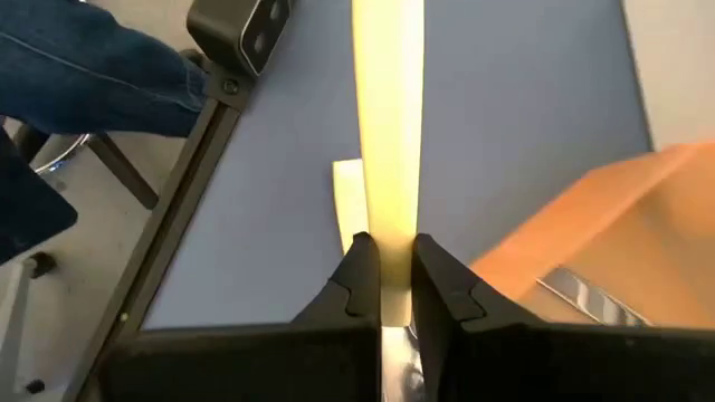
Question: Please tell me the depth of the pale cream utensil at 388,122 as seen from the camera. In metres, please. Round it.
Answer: It's 0.09 m away.

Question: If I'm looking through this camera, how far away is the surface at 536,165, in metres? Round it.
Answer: It's about 0.23 m away.

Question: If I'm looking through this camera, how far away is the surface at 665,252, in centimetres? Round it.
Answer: About 23 cm from the camera.

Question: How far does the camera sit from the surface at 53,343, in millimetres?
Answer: Approximately 939 mm.

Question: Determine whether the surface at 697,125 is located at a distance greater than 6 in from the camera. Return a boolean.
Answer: true

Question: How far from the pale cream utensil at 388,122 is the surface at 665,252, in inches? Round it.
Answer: Straight line: 10 in.

